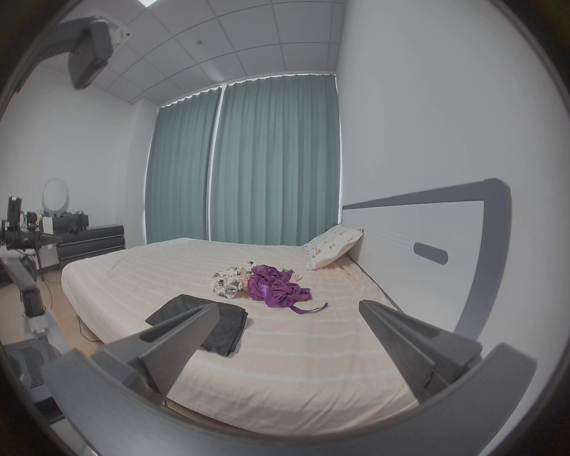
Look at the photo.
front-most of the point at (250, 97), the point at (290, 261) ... The point at (290, 261)
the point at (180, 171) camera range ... 2.10 metres
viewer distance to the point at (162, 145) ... 2.11 metres
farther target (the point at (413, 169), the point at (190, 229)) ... The point at (190, 229)
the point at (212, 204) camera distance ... 2.08 metres
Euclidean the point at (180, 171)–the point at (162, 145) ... 0.77 metres
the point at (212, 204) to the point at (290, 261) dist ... 1.54 metres
